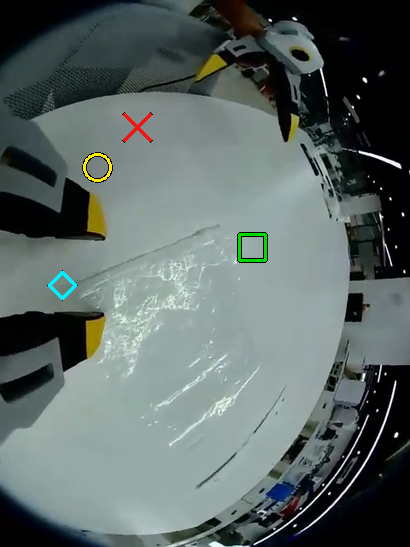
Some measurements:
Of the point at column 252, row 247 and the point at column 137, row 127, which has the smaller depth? point at column 137, row 127
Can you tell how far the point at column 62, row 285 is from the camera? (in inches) 4
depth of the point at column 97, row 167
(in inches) 5
